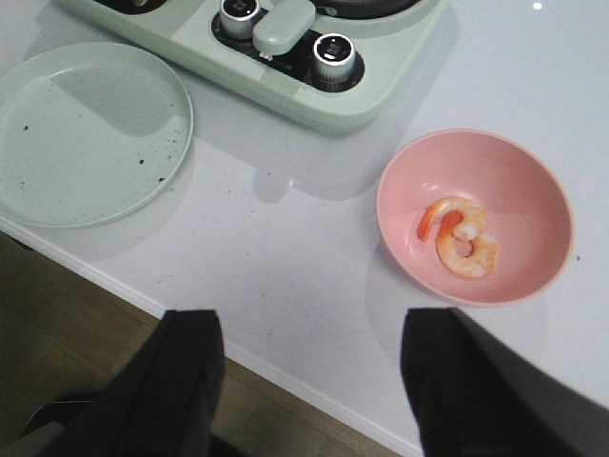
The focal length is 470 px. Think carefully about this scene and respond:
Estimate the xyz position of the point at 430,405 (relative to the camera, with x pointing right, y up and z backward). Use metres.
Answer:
(0.025, -0.036, -0.090)

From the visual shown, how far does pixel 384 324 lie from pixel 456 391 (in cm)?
27.1

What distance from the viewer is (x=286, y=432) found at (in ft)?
3.38

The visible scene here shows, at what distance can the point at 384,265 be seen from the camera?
0.37 m

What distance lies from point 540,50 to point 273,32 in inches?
11.42

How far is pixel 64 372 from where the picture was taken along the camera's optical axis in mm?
1050

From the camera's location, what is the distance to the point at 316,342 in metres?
0.34

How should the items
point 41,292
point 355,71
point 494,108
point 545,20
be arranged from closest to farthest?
point 355,71 < point 494,108 < point 545,20 < point 41,292

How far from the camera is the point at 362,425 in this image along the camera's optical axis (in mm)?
320

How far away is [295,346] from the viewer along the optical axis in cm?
34.0

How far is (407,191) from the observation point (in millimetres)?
367

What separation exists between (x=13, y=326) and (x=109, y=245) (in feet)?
3.01

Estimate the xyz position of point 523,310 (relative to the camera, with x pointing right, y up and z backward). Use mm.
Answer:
(167, -70, -355)

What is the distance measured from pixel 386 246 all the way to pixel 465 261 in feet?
0.26

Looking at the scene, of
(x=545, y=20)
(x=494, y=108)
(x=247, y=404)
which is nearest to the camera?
(x=494, y=108)

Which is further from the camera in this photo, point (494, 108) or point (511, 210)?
point (494, 108)

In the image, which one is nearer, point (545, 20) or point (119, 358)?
point (545, 20)

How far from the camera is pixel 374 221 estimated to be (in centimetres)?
38.5

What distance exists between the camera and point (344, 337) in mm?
344

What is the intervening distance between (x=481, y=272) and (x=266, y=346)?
17.0 cm

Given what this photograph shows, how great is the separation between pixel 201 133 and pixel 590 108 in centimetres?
35.8

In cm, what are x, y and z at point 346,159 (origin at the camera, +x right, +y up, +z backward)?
(4.0, 5.1, -40.9)

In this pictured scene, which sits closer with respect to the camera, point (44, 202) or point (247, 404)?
point (44, 202)
